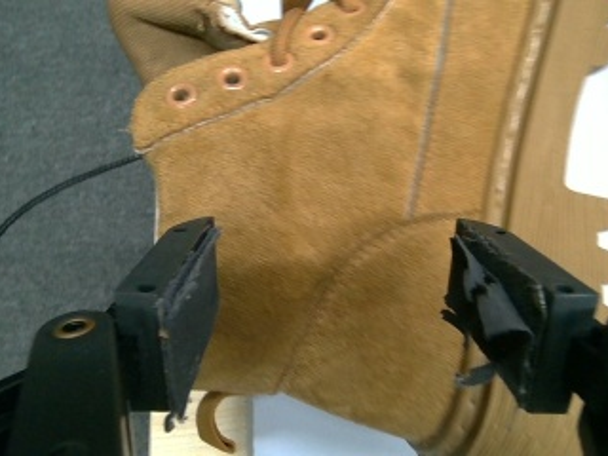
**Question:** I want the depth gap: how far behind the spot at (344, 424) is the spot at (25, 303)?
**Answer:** Along the optical axis, the spot at (25, 303) is offset behind the spot at (344, 424) by 0.581 meters.

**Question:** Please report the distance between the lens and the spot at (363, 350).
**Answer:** The camera is separated from the spot at (363, 350) by 0.112 meters.

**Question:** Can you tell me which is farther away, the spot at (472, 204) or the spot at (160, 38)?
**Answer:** Between the spot at (472, 204) and the spot at (160, 38), the more distant from the lens is the spot at (160, 38).

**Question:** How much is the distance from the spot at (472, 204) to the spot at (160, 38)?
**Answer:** The straight-line distance between the spot at (472, 204) and the spot at (160, 38) is 0.119 meters.

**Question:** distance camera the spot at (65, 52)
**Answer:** The camera sees the spot at (65, 52) at a depth of 0.916 meters.

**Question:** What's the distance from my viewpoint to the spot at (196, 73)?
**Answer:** Seen from the camera, the spot at (196, 73) lies at a depth of 0.110 meters.

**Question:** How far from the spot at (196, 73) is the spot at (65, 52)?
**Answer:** In the real scene, the spot at (65, 52) and the spot at (196, 73) are separated by 1.016 meters, point to point.

